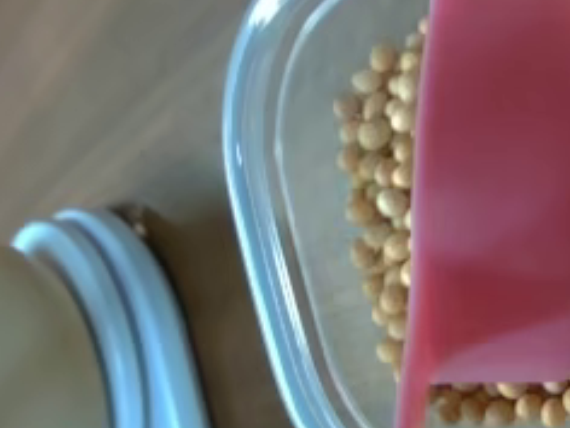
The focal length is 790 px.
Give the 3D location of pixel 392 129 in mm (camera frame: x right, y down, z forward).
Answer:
(25, -19, 174)

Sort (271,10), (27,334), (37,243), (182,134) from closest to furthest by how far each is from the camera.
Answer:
1. (271,10)
2. (27,334)
3. (182,134)
4. (37,243)

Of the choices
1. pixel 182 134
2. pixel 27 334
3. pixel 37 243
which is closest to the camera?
pixel 27 334

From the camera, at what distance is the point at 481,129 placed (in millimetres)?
110

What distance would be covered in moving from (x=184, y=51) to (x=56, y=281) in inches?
4.41

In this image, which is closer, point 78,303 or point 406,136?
point 406,136

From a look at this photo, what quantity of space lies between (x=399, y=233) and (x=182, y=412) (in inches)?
7.43

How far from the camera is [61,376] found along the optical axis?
1.045ft

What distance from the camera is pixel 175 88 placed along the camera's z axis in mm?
348

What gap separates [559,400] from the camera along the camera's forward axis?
148 mm

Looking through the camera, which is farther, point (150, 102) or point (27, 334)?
point (150, 102)

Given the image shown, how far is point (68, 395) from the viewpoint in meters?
0.319

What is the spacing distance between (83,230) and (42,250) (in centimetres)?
2.0

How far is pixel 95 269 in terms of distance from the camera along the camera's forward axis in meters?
0.348

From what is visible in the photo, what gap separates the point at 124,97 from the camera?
15.26 inches

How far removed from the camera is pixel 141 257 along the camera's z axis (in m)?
0.356

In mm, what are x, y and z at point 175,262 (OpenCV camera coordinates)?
(-47, 22, 363)

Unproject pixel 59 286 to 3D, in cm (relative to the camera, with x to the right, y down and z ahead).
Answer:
(-9.4, 3.1, 34.9)

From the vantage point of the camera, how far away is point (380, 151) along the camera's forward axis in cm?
17.8

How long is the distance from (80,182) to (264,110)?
0.284 m

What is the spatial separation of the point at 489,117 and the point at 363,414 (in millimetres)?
80

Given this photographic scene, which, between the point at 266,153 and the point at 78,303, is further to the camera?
the point at 78,303

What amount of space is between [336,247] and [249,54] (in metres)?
0.046
